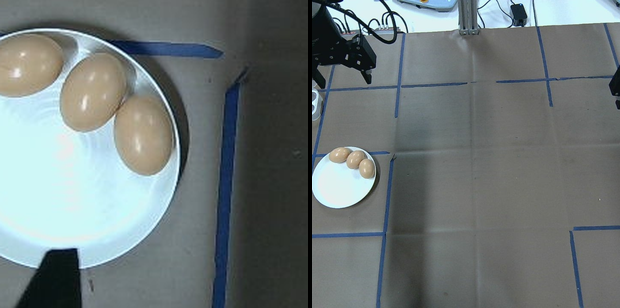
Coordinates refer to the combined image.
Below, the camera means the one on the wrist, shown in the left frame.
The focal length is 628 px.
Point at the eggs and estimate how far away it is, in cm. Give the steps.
Position in the image: (92, 91)
Endpoints: (63, 121), (121, 64)
Size in pixels = √((121 - 63)² + (121 - 64)²) = 81 px
True size ≈ 5.5 cm
Distance = focal length × true size / size in pixels = 628 × 5.5 / 81 = 42.6 cm
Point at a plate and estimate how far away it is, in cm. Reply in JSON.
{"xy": [34, 190], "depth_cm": 47.3}
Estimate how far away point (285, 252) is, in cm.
48.0
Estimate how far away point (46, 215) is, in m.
0.48
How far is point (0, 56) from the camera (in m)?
0.42
